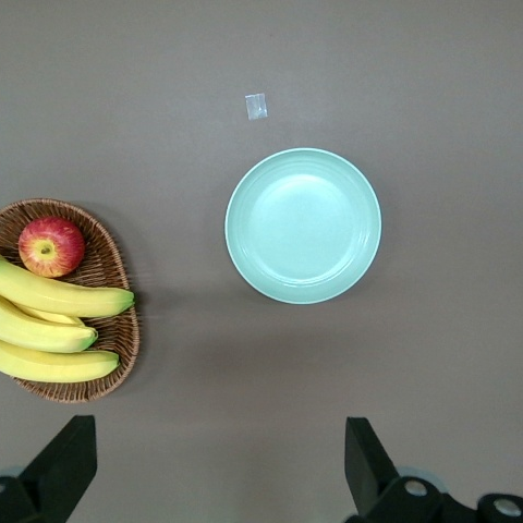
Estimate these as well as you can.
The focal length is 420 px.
Suppose the red apple and the plate at (304, 211) traded containers that were each made to measure. Which would end up with spare room, the plate at (304, 211) or the red apple?
Answer:
the red apple
If the red apple rested centered on top of the plate at (304, 211), would it hide the plate at (304, 211) from a camera looking straight down?
Answer:
no
